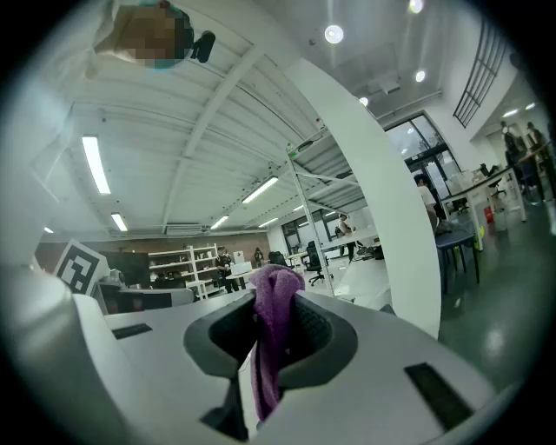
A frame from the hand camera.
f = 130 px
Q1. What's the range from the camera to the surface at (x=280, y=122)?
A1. Somewhere near 172.8 centimeters.

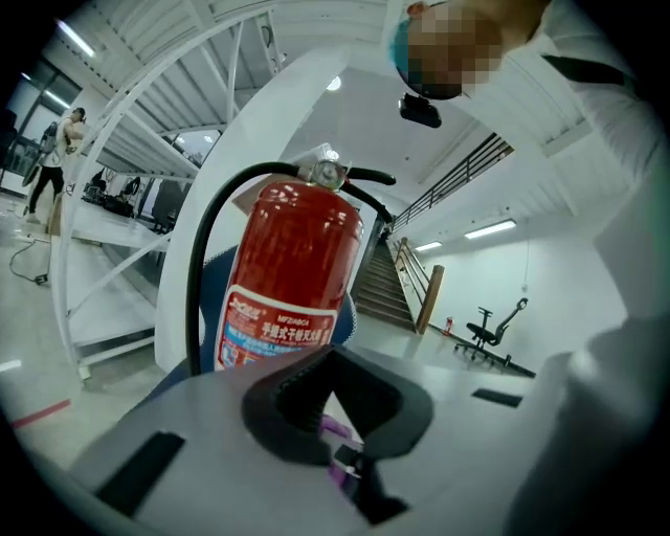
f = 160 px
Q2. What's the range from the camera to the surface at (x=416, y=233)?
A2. Somewhere near 402.0 centimeters.

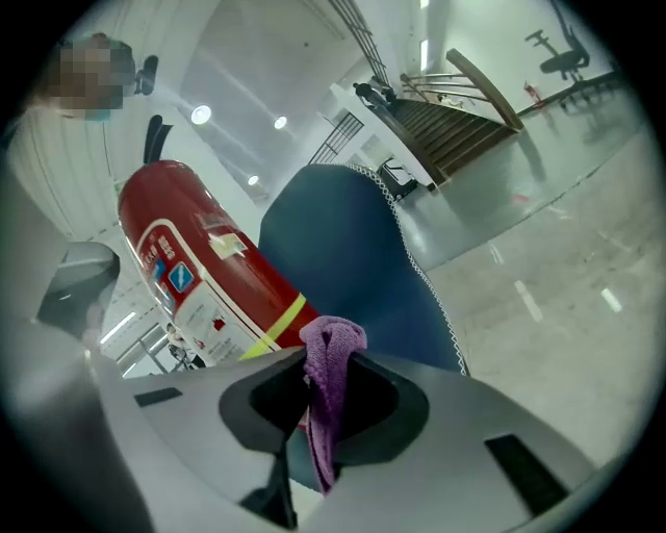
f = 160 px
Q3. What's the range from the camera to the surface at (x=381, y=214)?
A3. Somewhere near 27.8 centimeters.

